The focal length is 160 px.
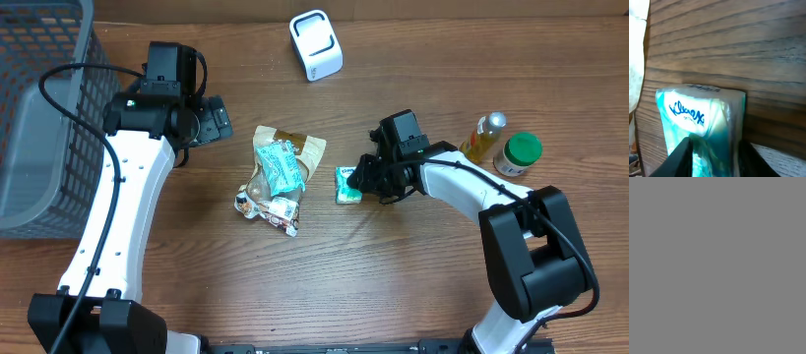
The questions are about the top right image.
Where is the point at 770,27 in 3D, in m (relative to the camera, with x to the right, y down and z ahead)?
(0.027, -0.030, 0.078)

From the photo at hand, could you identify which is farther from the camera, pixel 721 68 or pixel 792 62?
pixel 721 68

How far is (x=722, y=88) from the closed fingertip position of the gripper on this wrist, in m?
0.04

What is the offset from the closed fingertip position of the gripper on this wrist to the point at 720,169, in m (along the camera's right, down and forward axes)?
(0.000, 0.012, -0.005)

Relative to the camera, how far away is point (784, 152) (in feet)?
0.30

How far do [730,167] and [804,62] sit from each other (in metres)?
0.07

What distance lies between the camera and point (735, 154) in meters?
0.09

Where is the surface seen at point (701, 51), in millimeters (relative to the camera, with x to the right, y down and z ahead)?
(-10, -24, 103)

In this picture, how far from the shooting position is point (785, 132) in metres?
0.09

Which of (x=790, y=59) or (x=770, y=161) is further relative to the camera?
(x=770, y=161)

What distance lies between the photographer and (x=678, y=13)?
0.345ft

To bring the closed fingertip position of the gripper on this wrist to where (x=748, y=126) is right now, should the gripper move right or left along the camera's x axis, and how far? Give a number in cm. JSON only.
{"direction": "right", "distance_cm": 1.8}

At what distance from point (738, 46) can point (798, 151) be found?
0.07 m

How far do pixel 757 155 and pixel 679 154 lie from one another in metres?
0.04

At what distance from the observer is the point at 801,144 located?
85mm

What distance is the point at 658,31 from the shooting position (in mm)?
119

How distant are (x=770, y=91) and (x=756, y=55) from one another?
2.1 centimetres

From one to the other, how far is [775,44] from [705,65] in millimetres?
45

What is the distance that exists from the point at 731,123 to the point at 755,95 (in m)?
0.02

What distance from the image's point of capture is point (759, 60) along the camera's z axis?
0.09 meters

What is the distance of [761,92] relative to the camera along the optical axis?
3.54 inches

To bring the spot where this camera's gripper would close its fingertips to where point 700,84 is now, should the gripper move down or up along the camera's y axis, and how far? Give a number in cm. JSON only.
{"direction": "up", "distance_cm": 3.7}

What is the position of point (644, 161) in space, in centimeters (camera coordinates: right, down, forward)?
(-8.3, 8.4, 18.3)

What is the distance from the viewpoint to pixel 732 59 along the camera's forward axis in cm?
9.4

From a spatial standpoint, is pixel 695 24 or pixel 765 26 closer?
pixel 765 26
